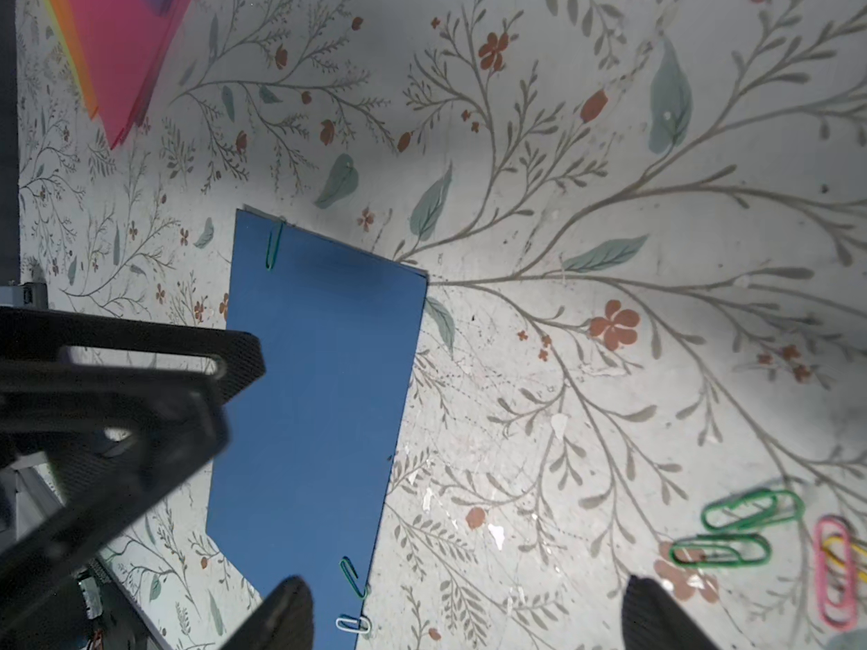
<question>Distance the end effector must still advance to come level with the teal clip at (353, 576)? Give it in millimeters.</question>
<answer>100 mm</answer>
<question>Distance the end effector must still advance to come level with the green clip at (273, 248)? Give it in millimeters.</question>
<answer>191 mm</answer>
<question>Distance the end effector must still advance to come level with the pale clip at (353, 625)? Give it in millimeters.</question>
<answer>92 mm</answer>
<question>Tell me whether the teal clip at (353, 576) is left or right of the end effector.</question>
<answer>Left</answer>
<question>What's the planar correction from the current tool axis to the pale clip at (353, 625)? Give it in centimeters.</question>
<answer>Left: 6.3 cm, down: 14.4 cm</answer>
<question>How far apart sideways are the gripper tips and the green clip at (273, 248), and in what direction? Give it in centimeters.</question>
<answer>Left: 11.3 cm</answer>
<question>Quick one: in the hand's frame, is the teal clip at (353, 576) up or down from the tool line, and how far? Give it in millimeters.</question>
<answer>Down: 120 mm</answer>
